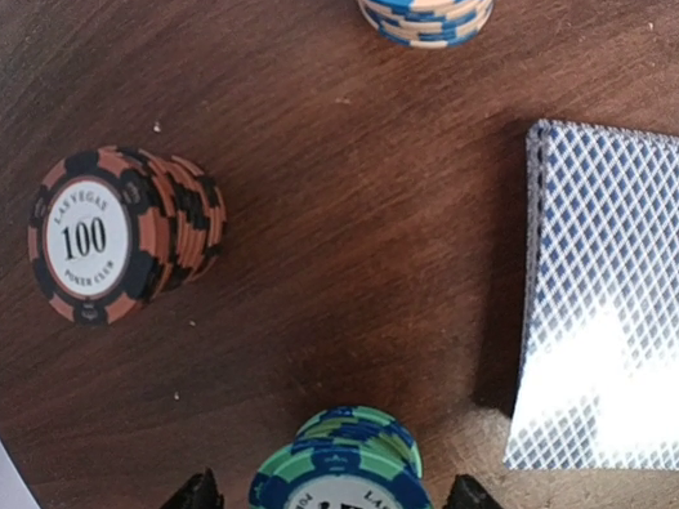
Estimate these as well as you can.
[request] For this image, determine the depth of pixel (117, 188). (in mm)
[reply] 84
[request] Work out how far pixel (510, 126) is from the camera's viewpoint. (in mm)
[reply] 110
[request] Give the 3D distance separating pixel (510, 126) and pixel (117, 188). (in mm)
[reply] 100
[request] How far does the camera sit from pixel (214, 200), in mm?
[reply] 117
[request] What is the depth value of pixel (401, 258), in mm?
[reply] 117
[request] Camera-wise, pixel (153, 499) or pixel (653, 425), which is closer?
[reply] pixel (653, 425)
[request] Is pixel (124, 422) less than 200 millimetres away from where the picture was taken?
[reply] yep
